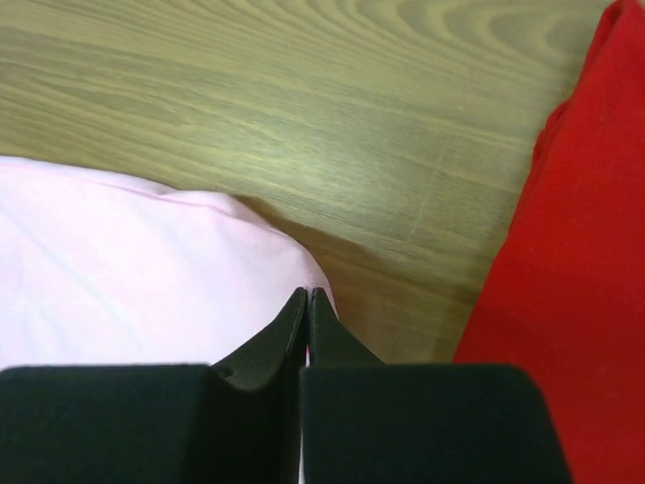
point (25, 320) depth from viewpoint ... 0.288 m.
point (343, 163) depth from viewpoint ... 0.198 m.
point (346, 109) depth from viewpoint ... 0.194 m.
